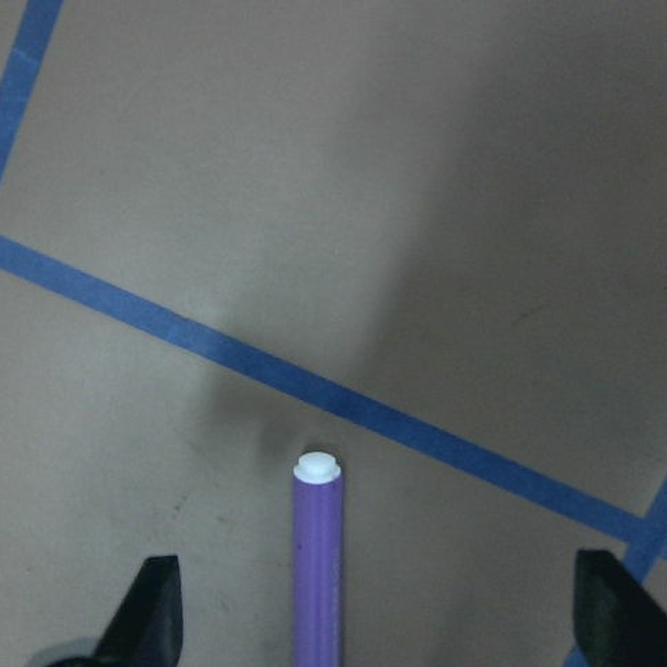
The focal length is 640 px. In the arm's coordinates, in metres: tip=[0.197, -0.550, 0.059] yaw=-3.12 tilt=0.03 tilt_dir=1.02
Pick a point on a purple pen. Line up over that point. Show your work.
Purple pen: at (320, 570)
Where the gripper would land: (364, 487)
Offset right in the image ≈ -0.015 m
Offset up in the image ≈ -0.024 m
Image right, in the arm's axes = (cos(yaw), sin(yaw)) = (cos(-3.12), sin(-3.12)) = (-1.000, -0.022)
Image up, in the arm's axes = (-sin(yaw), cos(yaw)) = (0.022, -1.000)
Move = offset right × image right + offset up × image up = -0.015 × (-1.000, -0.022) + (-0.024) × (0.022, -1.000) = (0.014, 0.024) m
Goal = tip + move = (0.197, -0.550) + (0.014, 0.024) = (0.211, -0.526) m
Distance to move = √(0.014² + 0.024²) = 0.028 m
Lined up before the move (within 0.02 m)? 0.028 ≥ 0.02, so no
